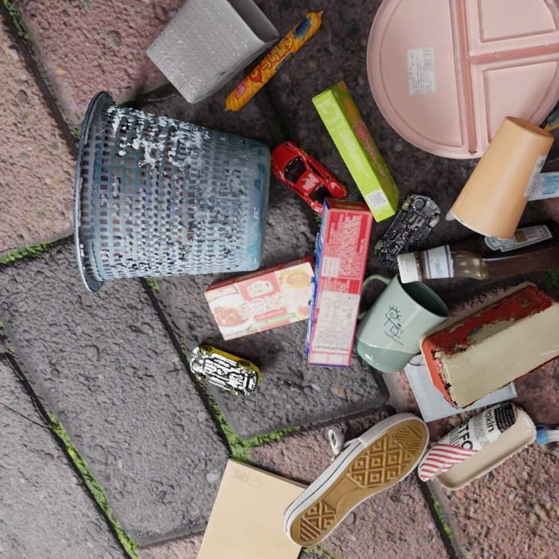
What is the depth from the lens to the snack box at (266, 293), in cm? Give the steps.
Edge pixels: (211, 314), (314, 284)
Real size across the line of sight ≈ 14.1 cm
Size in pixels = √((314 - 211)² + (314 - 284)²) = 107 px
Focal length ≈ 710 px
Distance = focal length · real size / size in pixels = 710 · 14.1 / 107 = 93.6 cm
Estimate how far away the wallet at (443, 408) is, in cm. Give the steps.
Edge pixels: (419, 409), (514, 383)
Real size across the line of sight ≈ 13.0 cm
Size in pixels = √((514 - 419)² + (409 - 383)²) = 98 px
Distance = focal length · real size / size in pixels = 710 · 13.0 / 98 = 94.2 cm
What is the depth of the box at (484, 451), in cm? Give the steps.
Edge pixels: (422, 480), (527, 414)
Real size across the line of sight ≈ 16.8 cm
Size in pixels = √((527 - 422)² + (480 - 414)²) = 124 px
Distance = focal length · real size / size in pixels = 710 · 16.8 / 124 = 96.2 cm
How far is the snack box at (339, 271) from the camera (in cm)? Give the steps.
Edge pixels: (348, 200), (322, 366)
Real size across the line of sight ≈ 20.8 cm
Size in pixels = √((348 - 322)² + (366 - 200)²) = 168 px
Distance = focal length · real size / size in pixels = 710 · 20.8 / 168 = 87.9 cm
